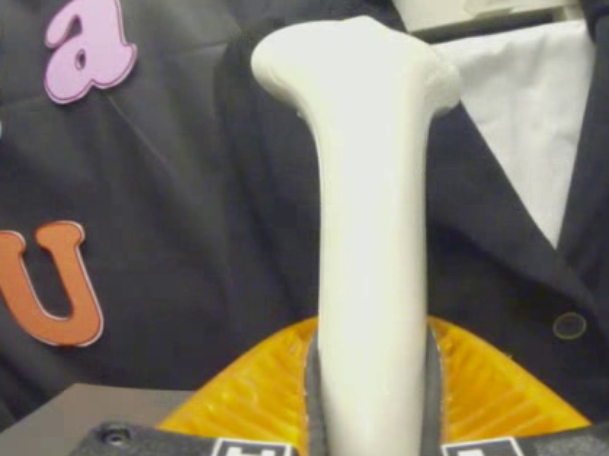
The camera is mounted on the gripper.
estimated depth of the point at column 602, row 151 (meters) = 0.251
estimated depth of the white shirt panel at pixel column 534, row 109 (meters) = 0.266
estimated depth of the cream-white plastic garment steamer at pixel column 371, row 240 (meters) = 0.127
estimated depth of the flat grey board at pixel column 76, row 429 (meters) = 0.584
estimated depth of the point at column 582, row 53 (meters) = 0.252
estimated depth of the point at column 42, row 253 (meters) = 0.854
